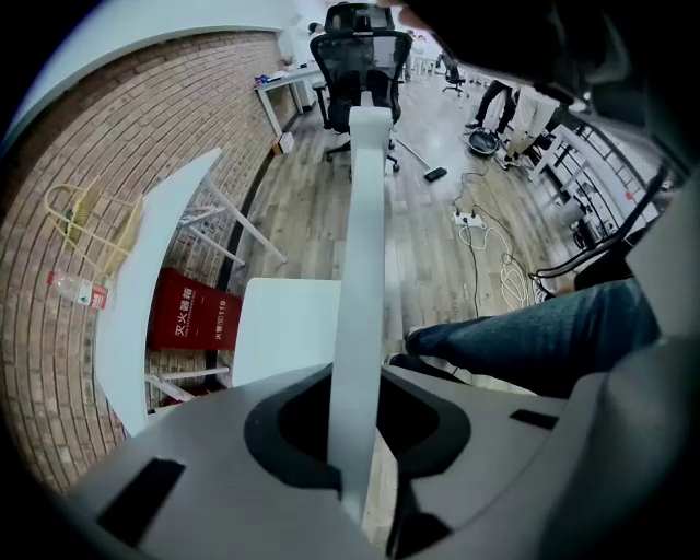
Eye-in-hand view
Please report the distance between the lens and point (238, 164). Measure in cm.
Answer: Roughly 105.7 centimetres.
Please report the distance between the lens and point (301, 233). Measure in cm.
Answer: Roughly 111.1 centimetres.
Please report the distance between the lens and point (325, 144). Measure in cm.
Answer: Roughly 150.3 centimetres.
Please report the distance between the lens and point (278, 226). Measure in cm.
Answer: Roughly 115.8 centimetres.
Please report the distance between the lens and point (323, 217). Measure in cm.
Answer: Roughly 114.0 centimetres.
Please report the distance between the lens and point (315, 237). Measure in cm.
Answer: Roughly 108.6 centimetres.
